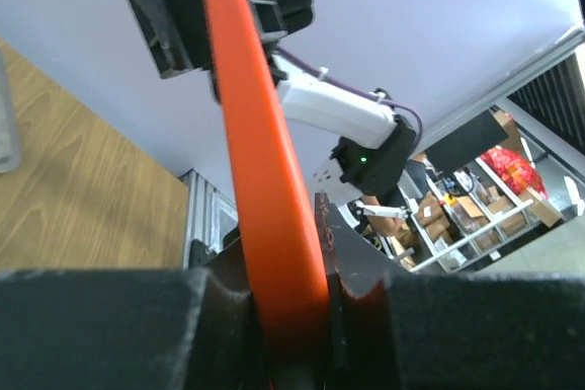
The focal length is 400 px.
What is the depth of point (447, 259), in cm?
392.4
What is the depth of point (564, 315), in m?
0.032
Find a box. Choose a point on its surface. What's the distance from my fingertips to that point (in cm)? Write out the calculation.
Where the fingertips would meet: at (301, 201), depth ≈ 14.9 cm
Box: at (541, 209), depth ≈ 382.1 cm
Ahead = object depth - fingertip depth = 382.1 - 14.9 = 367.2 cm
Right of the fingertips ≈ 230.0 cm
Down from the fingertips ≈ 51.9 cm
Total distance = √(ahead² + right² + down²) = √(367.2² + 230.0² + 51.9²) = 436.4 cm
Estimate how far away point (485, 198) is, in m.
3.953
